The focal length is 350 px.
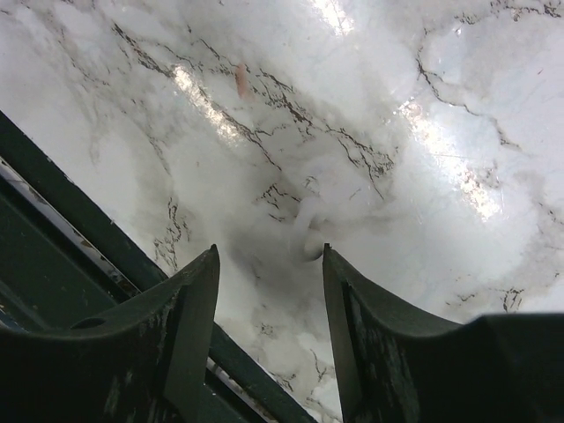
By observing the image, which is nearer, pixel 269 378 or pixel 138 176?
pixel 138 176

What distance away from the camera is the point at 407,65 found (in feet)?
0.43

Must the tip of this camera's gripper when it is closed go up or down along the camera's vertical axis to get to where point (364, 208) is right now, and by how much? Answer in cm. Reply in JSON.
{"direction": "up", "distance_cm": 2.2}

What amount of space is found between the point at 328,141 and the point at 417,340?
0.364 feet

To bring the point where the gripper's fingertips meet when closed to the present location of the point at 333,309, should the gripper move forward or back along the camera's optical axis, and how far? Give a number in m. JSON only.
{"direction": "back", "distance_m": 0.033}

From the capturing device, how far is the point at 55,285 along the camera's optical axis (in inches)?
7.26

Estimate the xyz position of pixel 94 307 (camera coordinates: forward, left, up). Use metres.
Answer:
(0.187, 0.103, -0.052)

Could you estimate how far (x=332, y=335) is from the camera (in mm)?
118

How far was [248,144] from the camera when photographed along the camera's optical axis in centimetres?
14.8

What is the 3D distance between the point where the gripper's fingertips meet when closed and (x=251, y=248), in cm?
1.8

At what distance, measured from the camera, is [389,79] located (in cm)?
13.4

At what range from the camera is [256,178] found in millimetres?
153

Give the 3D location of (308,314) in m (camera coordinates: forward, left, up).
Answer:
(0.173, -0.012, -0.050)

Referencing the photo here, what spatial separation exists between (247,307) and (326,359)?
51 mm

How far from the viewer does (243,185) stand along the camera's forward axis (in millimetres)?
154

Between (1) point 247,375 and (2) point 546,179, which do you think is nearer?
(2) point 546,179

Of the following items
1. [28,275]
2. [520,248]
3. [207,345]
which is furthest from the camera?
[28,275]

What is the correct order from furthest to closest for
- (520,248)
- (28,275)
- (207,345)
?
(28,275) → (520,248) → (207,345)

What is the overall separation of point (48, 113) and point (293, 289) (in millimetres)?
137

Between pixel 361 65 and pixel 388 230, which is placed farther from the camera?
pixel 388 230

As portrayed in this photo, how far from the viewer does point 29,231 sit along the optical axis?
176 millimetres

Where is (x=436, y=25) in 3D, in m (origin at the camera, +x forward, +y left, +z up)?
(0.126, -0.056, 0.069)

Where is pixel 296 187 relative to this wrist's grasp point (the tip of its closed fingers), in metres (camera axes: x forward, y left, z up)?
(0.003, -0.011, 0.031)

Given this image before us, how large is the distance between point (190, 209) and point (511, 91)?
0.463 ft

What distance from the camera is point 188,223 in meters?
0.16

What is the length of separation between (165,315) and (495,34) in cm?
14.6

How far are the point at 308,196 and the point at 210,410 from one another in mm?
146
